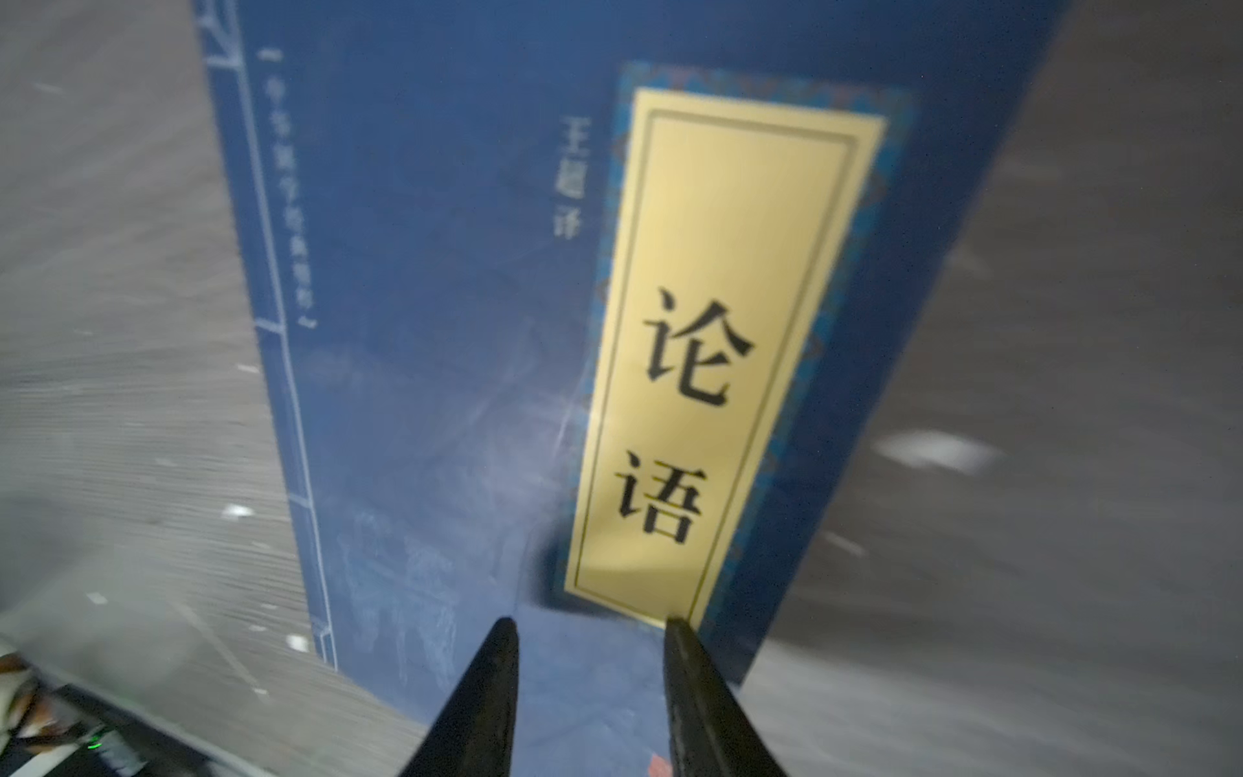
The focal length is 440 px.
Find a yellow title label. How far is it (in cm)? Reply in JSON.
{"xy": [744, 173], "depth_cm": 5.7}
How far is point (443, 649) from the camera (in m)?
0.124
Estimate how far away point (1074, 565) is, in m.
0.065
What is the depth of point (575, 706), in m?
0.111
